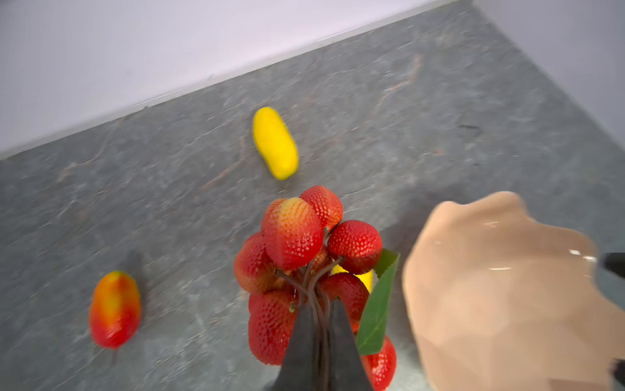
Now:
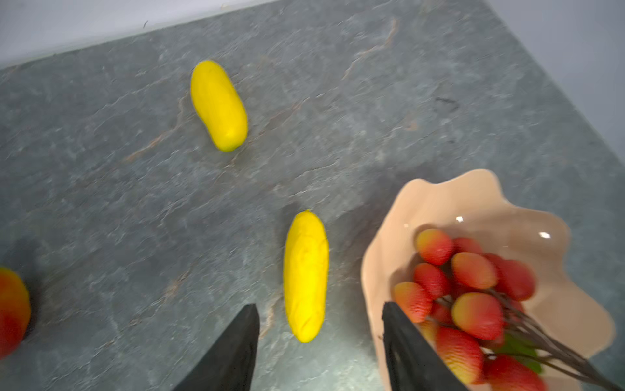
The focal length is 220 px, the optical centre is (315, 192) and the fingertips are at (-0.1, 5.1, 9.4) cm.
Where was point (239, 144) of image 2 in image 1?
[292, 173]
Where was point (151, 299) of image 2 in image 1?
[226, 301]
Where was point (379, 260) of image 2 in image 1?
[416, 271]
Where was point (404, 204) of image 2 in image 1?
[435, 223]
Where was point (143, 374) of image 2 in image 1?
[223, 362]
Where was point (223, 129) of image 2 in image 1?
[280, 162]
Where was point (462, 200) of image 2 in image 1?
[489, 219]
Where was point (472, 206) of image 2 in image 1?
[500, 224]
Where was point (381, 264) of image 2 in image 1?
[419, 275]
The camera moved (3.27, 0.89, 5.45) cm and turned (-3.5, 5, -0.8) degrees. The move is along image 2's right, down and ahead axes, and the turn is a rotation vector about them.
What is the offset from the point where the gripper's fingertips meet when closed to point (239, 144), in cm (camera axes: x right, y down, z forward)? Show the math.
In image 1: (292, 173)
Lens distortion: small
With the camera's turn undone = (292, 173) rotated by (3.5, -5, 0.8) degrees = (272, 159)
Disparity in x = 272 - 239 = 33 px
Pixels from centre = 272 - 315 = -43 px
Depth = (focal length × move right - pixels from centre × move ahead) / disparity = (220 × 3.27 - (-43) × 5.45) / 33 = (719.4 - (-234.35)) / 33 = 953.75 / 33 = 28.9 cm
Right of the camera ≈ -10.1 cm
Down from the camera ≈ -5.9 cm
From the fingertips = (right, down, depth) - fingertips = (-10.1, -5.9, 28.9) - (-0.1, 5.1, 9.4) = (-10.0, -11.0, 19.5) cm
Between the fingers? no
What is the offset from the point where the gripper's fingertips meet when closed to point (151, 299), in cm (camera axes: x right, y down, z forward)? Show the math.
In image 1: (226, 301)
Lens distortion: small
With the camera's turn undone = (226, 301) rotated by (3.5, -5, 0.8) degrees = (204, 287)
Disparity in x = 204 - 151 = 53 px
Pixels from centre = 204 - 315 = -111 px
Depth = (focal length × move right - pixels from centre × move ahead) / disparity = (220 × 3.27 - (-111) × 5.45) / 53 = (719.4 - (-604.95)) / 53 = 1324.35 / 53 = 25.0 cm
Right of the camera ≈ -18.8 cm
Down from the camera ≈ 11.3 cm
From the fingertips = (right, down, depth) - fingertips = (-18.8, 11.3, 25.0) - (-0.1, 5.1, 9.4) = (-18.7, 6.2, 15.6) cm
Between the fingers? no
